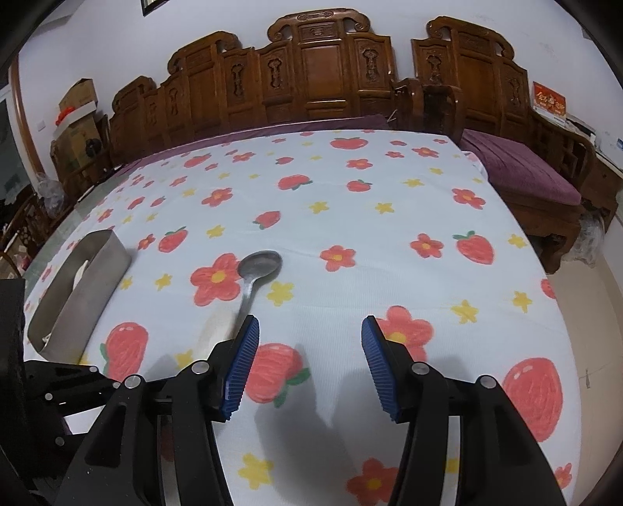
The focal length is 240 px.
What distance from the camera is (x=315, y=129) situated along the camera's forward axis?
90.2 centimetres

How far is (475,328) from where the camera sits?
0.520 ft

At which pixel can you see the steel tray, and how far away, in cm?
(105,249), 22.8 cm

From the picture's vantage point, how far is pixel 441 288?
19.1 centimetres

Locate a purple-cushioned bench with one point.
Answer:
(521,175)

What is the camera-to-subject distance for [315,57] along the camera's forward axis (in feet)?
2.823

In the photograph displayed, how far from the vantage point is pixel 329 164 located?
383 mm

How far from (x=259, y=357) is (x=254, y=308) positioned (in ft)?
0.155

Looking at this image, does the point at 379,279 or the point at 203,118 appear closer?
the point at 379,279

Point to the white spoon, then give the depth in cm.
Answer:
(216, 327), 19.4 cm

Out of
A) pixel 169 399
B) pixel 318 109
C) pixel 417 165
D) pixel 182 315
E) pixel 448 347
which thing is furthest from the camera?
pixel 318 109

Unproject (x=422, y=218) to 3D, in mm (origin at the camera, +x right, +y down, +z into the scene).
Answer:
(133, -52, 259)

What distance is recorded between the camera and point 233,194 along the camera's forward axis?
357 millimetres

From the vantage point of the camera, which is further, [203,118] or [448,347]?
[203,118]

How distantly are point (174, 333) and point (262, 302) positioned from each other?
0.302 feet

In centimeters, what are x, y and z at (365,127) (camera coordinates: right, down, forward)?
(22.7, -56.1, 86.3)

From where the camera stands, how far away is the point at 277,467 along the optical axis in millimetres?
112

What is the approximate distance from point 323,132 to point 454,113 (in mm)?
383

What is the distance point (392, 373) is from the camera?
0.247ft

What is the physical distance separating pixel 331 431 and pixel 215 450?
0.359ft

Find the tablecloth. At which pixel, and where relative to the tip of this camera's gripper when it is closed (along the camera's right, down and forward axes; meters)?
(389, 234), offset (0.084, -0.067, 0.119)
